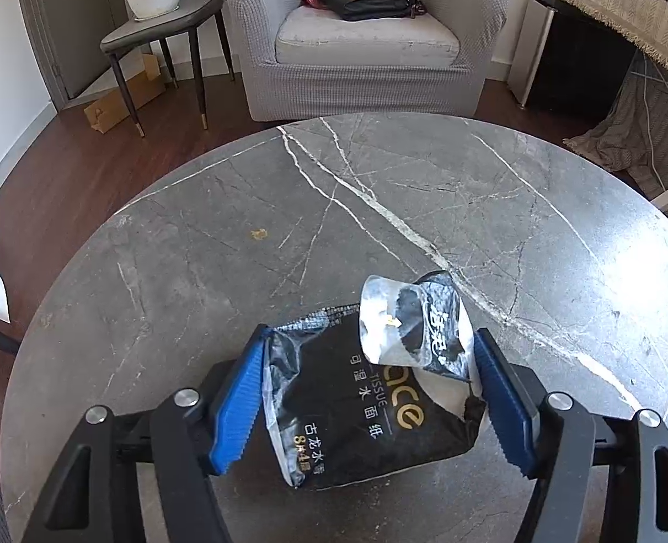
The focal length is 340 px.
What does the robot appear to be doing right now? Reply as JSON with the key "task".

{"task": "gripping a black tissue package on a round table"}

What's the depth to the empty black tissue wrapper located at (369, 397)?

roughly 10 centimetres

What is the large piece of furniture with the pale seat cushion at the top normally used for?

Sitting on

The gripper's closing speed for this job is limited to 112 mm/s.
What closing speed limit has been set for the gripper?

The gripper's closing speed is limited to 112 mm/s.

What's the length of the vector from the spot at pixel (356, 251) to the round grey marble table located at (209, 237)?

roughly 7 centimetres

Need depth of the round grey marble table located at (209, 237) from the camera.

roughly 16 centimetres

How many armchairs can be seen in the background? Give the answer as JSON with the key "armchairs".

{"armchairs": 1}

